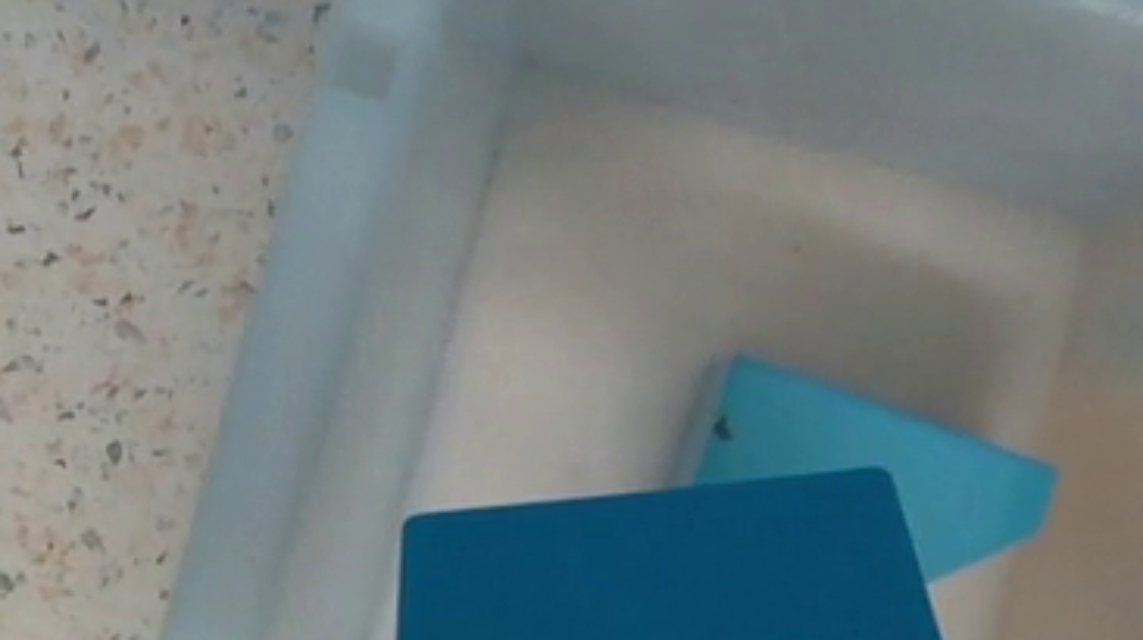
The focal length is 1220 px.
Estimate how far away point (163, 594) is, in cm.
18.9
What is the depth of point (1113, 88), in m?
0.14
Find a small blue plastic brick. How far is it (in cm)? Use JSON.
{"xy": [769, 419], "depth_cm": 16.3}
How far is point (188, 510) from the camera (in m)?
0.19
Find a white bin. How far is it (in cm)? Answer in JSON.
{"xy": [685, 85], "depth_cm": 18.5}
